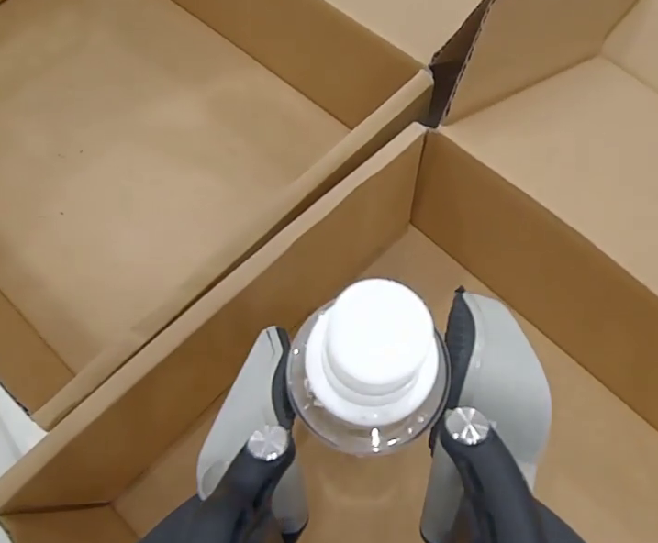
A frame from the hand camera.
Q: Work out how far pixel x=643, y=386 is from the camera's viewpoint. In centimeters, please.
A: approx. 17.8 centimeters
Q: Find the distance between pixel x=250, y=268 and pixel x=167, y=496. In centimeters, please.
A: approx. 11.6 centimeters
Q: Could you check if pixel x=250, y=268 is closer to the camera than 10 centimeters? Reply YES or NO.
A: NO
